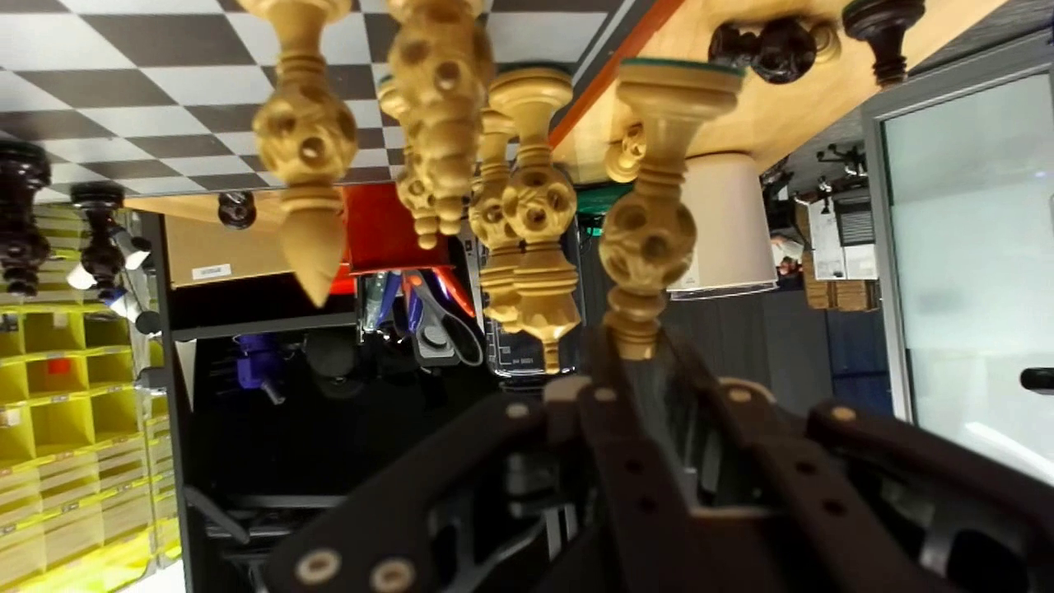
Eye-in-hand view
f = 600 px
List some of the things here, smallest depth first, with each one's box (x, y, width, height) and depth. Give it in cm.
- checkered chess board: [0, 0, 650, 202], 23.5 cm
- dark brown chess piece: [708, 17, 129, 67], 26.3 cm
- dark brown chess piece: [71, 183, 53, 118], 36.5 cm
- red box: [338, 183, 112, 95], 46.2 cm
- dark brown chess piece: [217, 191, 40, 39], 47.0 cm
- cardboard box: [165, 217, 126, 71], 136.0 cm
- red box: [46, 358, 26, 17], 338.7 cm
- yellow storage rack: [0, 208, 180, 385], 354.1 cm
- cardboard box: [833, 280, 46, 31], 485.9 cm

